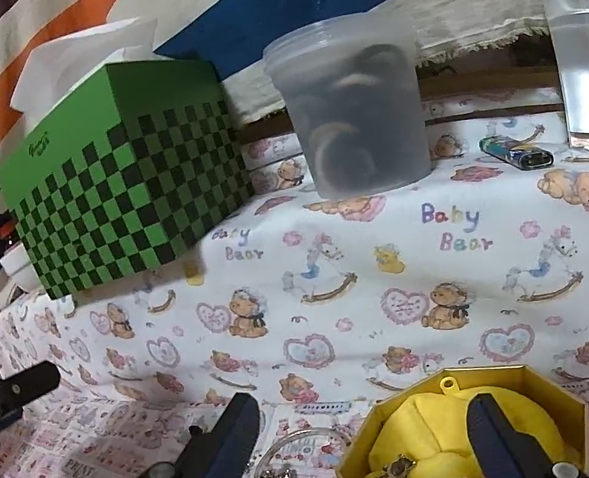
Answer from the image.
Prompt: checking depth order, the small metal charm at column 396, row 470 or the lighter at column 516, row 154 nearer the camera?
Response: the small metal charm

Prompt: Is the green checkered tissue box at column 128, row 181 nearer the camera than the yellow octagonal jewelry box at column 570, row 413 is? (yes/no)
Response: no

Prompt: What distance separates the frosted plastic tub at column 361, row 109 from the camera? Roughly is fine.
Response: around 19 cm

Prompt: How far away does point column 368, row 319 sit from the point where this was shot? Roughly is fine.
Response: around 22 cm

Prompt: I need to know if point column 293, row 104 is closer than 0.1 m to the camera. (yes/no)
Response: no

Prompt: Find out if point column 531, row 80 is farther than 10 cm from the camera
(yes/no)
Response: yes

